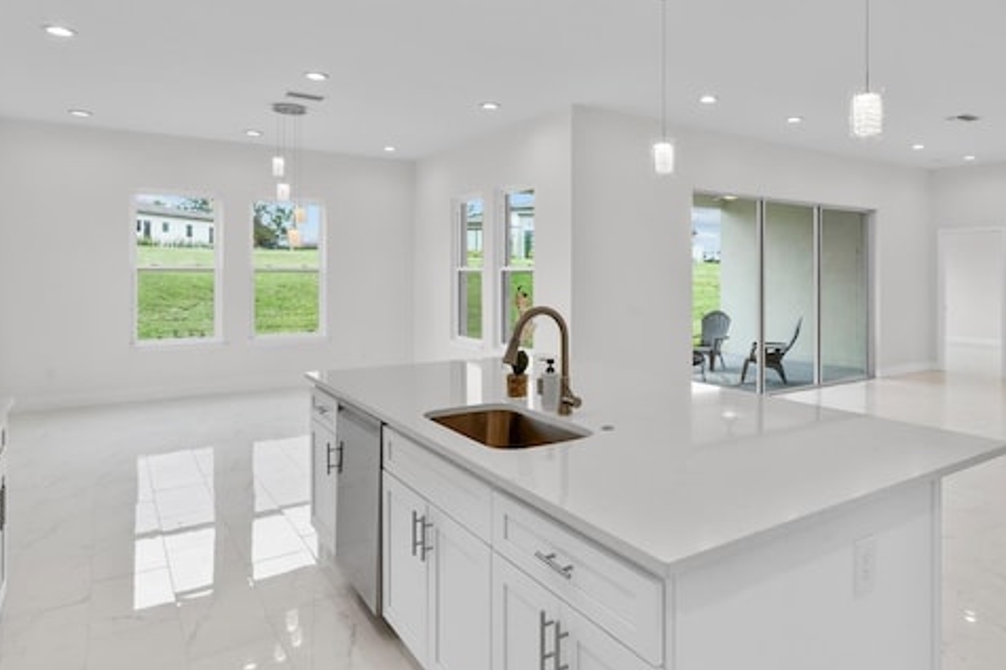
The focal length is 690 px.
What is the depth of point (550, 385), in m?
2.453
